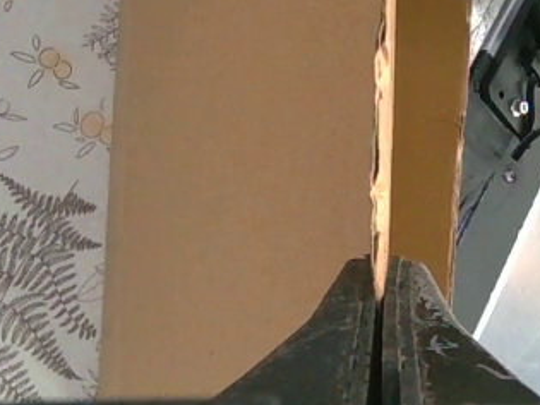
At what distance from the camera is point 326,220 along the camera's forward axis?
0.167 meters

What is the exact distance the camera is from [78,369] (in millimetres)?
389

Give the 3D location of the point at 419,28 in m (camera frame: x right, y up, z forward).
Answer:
(0.069, 0.080, 0.332)

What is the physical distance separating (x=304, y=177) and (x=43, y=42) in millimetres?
230

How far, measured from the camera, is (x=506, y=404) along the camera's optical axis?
7.4 centimetres

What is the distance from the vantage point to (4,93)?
359 millimetres

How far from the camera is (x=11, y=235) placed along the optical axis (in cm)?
36.6

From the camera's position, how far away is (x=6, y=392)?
372mm

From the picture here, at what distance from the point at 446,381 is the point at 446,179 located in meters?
0.258

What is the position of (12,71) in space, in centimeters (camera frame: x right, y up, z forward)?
(-11.5, 6.0, 36.0)

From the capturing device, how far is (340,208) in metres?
0.162

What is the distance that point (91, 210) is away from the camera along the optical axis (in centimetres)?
38.5

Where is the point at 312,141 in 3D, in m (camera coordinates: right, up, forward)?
(0.011, 0.014, 0.175)

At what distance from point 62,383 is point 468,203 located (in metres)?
0.300

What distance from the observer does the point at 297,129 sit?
18.3 centimetres

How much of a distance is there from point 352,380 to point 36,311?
0.316 metres
